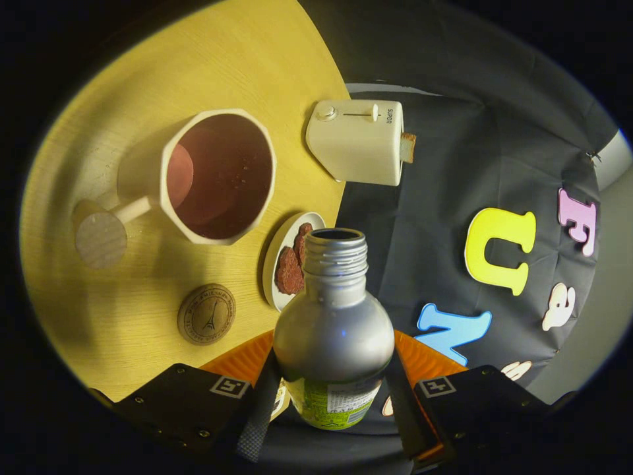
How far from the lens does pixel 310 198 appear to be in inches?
18.18

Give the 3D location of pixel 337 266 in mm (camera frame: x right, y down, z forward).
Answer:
(8, 13, 86)

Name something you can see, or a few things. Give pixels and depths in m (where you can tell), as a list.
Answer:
- cup (219, 175): 0.164 m
- bottle (333, 330): 0.085 m
- small white plate (271, 279): 0.334 m
- cream toaster (358, 142): 0.342 m
- coaster (206, 314): 0.239 m
- counter (128, 132)

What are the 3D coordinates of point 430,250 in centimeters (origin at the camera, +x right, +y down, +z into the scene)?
(35.4, 4.4, 60.8)

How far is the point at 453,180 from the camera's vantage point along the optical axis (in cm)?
59.7

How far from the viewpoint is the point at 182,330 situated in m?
0.201

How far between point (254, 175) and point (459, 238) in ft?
2.167

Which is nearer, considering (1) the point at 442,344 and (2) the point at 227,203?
(2) the point at 227,203

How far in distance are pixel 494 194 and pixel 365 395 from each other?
78.9 centimetres

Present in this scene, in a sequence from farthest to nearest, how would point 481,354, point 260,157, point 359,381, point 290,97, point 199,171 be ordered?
point 481,354 → point 290,97 → point 199,171 → point 260,157 → point 359,381

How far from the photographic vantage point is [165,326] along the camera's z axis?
18.2 cm

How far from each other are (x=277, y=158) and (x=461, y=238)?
0.597 m

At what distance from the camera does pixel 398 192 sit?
2.145 feet

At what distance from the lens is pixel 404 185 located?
0.650 meters

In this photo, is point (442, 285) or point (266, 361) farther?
point (442, 285)

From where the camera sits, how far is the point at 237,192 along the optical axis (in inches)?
6.25

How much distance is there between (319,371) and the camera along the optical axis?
0.266 ft

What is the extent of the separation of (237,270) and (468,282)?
66.4cm
